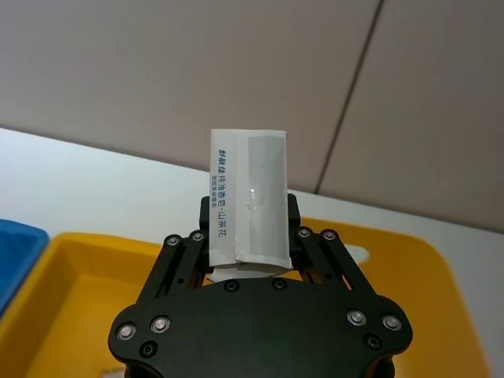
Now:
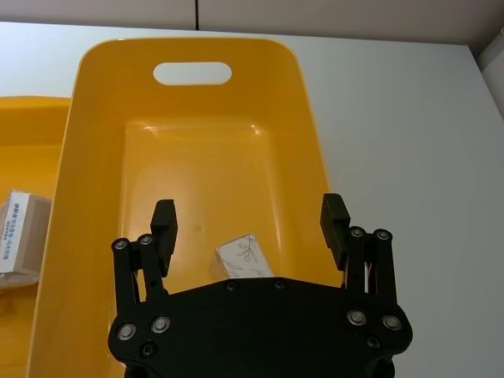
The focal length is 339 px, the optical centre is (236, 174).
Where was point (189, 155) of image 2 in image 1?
hidden
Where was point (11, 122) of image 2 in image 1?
[148, 265]
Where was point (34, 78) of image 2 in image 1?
[162, 214]
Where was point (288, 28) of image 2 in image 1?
[405, 204]
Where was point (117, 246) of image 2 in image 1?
on the gripper
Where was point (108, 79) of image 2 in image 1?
hidden
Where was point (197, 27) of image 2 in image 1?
[316, 191]
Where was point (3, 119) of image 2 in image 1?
[142, 262]
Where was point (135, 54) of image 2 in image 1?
hidden
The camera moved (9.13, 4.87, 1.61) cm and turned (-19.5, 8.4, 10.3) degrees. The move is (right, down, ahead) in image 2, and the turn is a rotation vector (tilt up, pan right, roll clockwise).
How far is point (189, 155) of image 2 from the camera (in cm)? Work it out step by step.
In image 1: hidden, so can't triangulate
Estimated depth ~ 39.2 cm
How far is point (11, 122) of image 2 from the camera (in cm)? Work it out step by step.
In image 1: (148, 265)
Lens distortion: small
With the camera's turn undone = (148, 265) rotated by (19.5, -8.4, -10.3) degrees = (105, 168)
Disparity in x = 105 - 11 = 94 px
Pixels from centre = 105 - 236 = -131 px
Depth = (focal length * move right - pixels from centre * move ahead) / disparity = (339 * 9.13 - (-131) * 1.61) / 94 = (3095.07 - (-210.91)) / 94 = 3305.98 / 94 = 35.2 cm
